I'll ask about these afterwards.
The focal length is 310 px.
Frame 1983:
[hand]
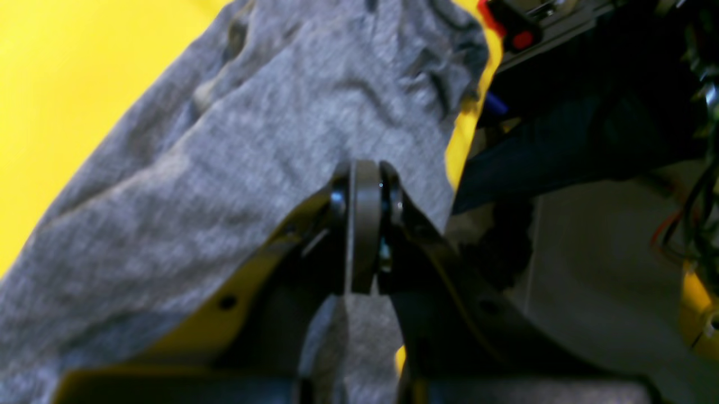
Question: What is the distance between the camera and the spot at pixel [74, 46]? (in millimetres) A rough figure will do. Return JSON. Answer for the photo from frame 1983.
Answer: {"result_mm": 125}

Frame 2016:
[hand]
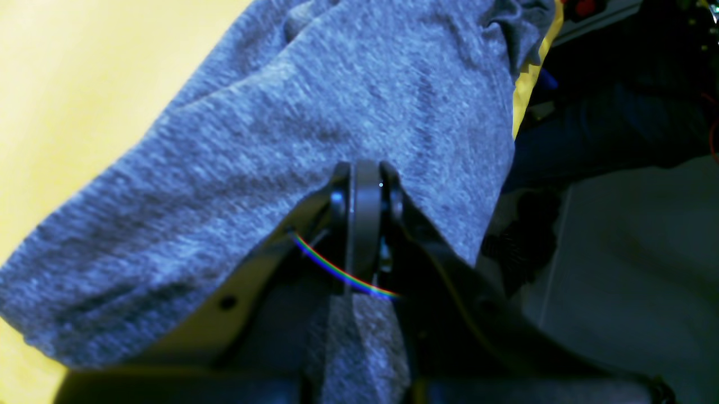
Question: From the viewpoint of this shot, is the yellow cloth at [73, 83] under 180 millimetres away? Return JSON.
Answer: {"result": true}

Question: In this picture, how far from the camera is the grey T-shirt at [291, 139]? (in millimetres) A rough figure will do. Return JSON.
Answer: {"result_mm": 135}

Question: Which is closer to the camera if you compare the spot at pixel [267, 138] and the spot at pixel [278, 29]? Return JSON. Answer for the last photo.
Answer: {"result": "spot at pixel [267, 138]"}

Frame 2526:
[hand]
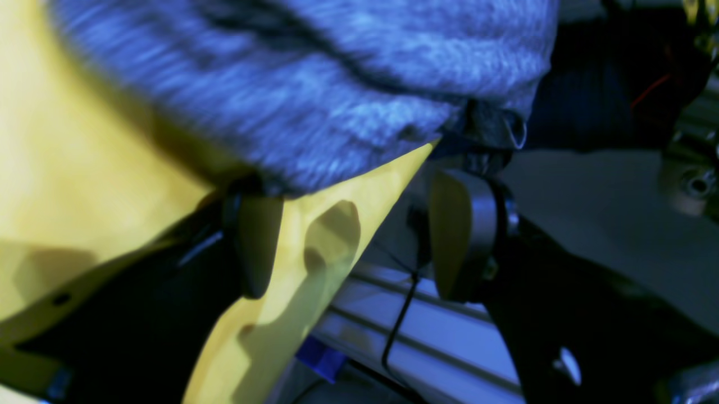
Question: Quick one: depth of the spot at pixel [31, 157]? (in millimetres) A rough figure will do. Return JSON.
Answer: {"result_mm": 66}

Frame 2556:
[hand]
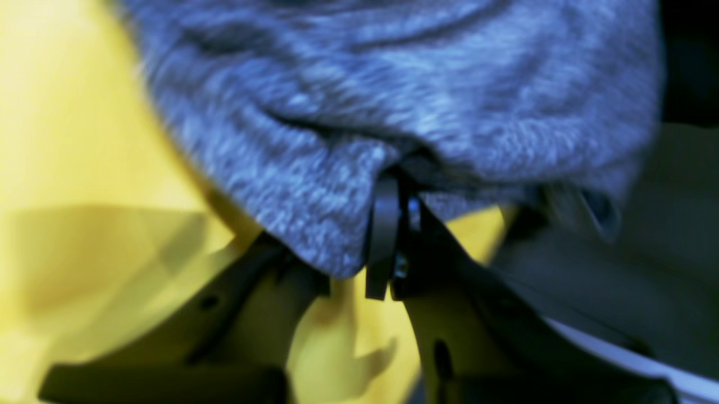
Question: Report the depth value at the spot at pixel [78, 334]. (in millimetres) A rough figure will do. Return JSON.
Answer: {"result_mm": 77}

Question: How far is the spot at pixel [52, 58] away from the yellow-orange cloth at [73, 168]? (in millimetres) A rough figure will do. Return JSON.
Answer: {"result_mm": 24}

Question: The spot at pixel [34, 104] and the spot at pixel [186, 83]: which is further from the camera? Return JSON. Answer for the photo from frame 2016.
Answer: {"result": "spot at pixel [186, 83]"}

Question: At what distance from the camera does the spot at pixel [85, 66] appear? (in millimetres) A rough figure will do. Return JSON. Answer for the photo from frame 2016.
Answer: {"result_mm": 105}

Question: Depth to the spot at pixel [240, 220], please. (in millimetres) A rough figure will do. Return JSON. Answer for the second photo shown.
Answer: {"result_mm": 123}

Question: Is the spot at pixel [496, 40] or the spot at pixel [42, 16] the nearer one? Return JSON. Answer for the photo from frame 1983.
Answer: {"result": "spot at pixel [42, 16]"}

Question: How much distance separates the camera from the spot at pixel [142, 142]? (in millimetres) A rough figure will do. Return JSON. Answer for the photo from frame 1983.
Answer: {"result_mm": 129}

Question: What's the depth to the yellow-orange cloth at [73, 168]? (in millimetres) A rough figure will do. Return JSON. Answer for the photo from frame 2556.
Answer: {"result_mm": 70}

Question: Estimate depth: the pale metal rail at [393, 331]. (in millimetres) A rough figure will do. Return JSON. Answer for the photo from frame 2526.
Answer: {"result_mm": 208}

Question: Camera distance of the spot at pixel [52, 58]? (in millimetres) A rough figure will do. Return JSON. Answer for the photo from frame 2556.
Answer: {"result_mm": 64}

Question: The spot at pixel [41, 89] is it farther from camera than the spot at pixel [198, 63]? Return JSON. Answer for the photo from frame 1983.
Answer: {"result": false}

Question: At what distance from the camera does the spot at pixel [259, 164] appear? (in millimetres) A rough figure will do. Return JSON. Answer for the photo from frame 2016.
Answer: {"result_mm": 125}

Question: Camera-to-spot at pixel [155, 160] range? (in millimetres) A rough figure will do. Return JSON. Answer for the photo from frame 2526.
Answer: {"result_mm": 83}

